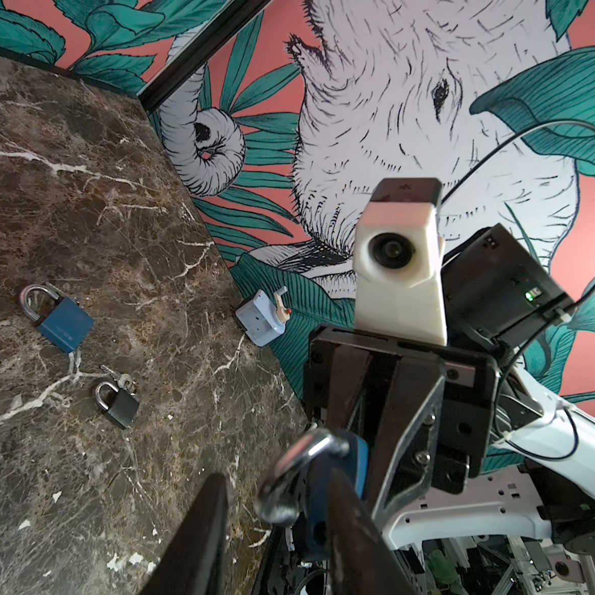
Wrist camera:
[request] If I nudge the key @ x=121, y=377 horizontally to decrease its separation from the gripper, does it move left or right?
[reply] Right.
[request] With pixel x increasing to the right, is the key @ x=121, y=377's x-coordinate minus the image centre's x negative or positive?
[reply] Negative.
